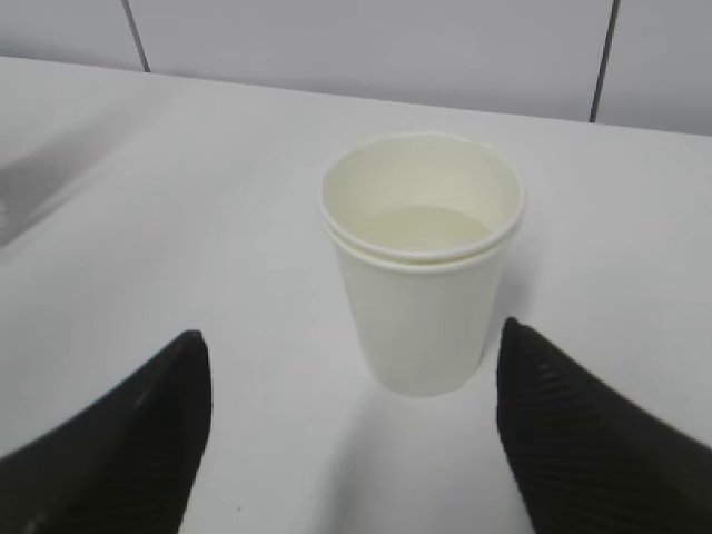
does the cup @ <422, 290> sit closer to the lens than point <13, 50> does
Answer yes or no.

Yes.

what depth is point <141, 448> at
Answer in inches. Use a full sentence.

From the viewpoint of this photo, point <141, 448> is 3.2 in away.

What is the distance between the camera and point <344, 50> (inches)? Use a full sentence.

The depth of point <344, 50> is 17.6 in.

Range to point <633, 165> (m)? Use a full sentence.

The estimated depth of point <633, 165> from the camera is 0.348 m.

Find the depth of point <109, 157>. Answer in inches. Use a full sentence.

The z-distance from the camera to point <109, 157> is 16.3 in.

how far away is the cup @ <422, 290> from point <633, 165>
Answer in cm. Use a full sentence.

Measured in 3D, the distance from point <633, 165> to the cup @ <422, 290> is 23.2 cm.

